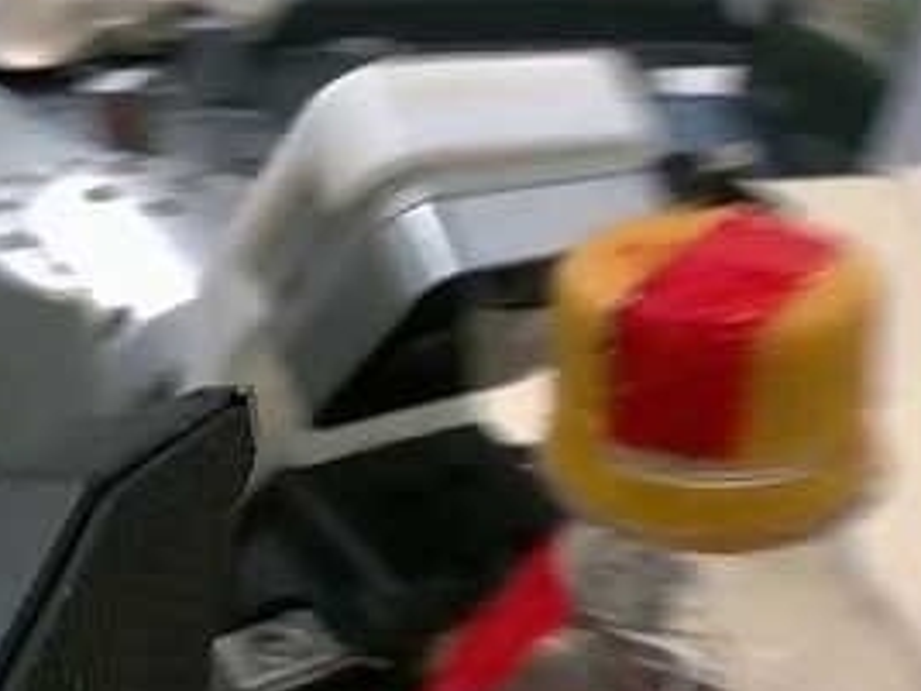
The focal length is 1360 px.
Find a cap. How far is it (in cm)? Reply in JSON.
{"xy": [713, 324], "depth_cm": 10.2}
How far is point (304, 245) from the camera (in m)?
0.148
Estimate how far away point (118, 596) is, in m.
0.075
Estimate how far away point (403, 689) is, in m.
0.161
